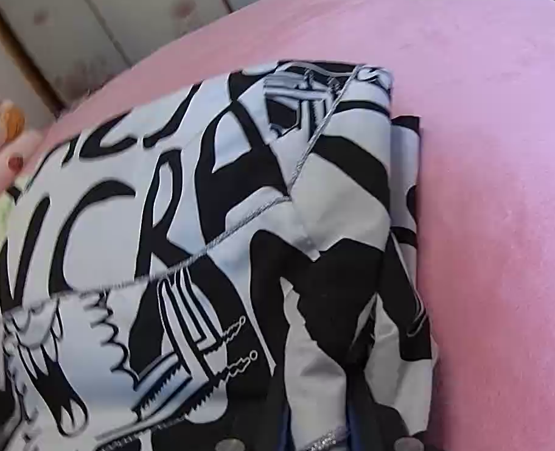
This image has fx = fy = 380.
depth from camera for pixel 30,83
Answer:
About 1.980 m.
Find the distance between pixel 261,88 and the camera.
Answer:
About 0.192 m.
Hey, which is nearer the camera, pixel 238,116 or pixel 214,19?
Answer:
Pixel 238,116.
Quick one: depth of pixel 474,405?
Answer:
About 0.087 m.
which of pixel 465,352 and pixel 359,423 does the camera see from farther away
Answer:
Pixel 465,352.
Estimate the true distance between pixel 238,116 and pixel 474,405.
Answer:
About 0.161 m.
Can you estimate how far pixel 359,423 is from pixel 465,352?
Answer:
About 0.049 m.
